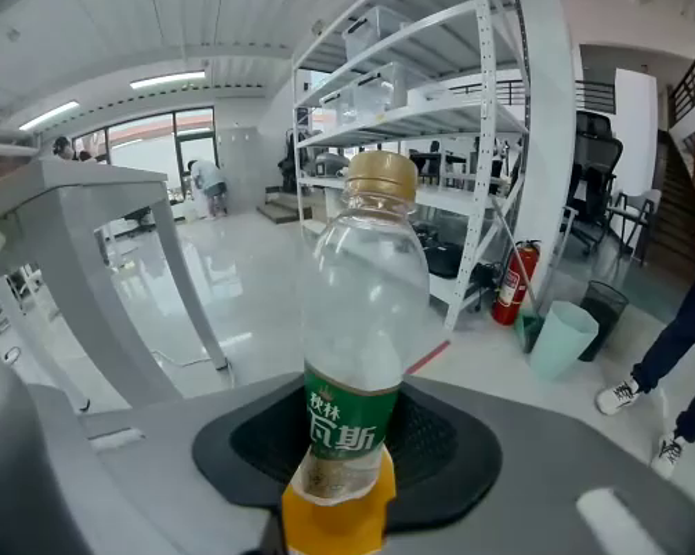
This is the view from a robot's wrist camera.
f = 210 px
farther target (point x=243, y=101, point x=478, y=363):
point x=243, y=101
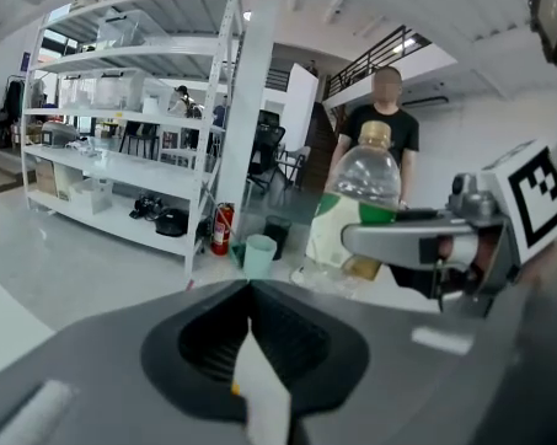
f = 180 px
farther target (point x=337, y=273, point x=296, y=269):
point x=296, y=269
